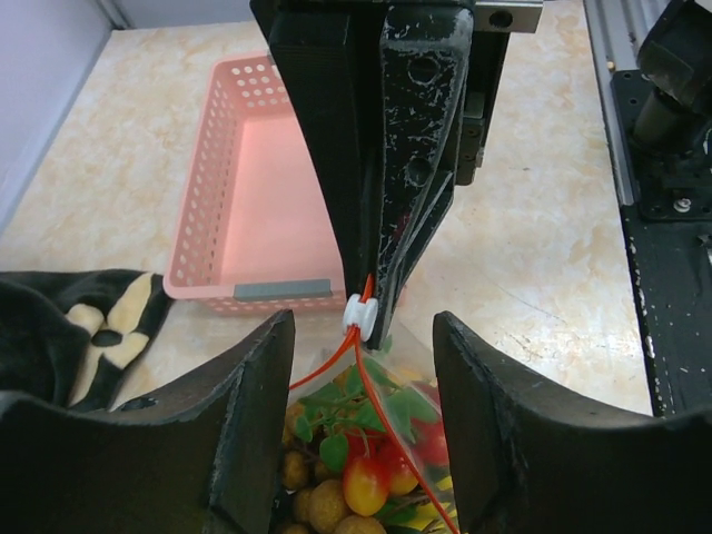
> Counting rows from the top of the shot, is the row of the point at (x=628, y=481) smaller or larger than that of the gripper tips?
larger
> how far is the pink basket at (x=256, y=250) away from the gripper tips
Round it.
13 inches
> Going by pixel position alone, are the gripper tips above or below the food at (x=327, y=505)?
above
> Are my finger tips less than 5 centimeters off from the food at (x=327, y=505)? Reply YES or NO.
NO
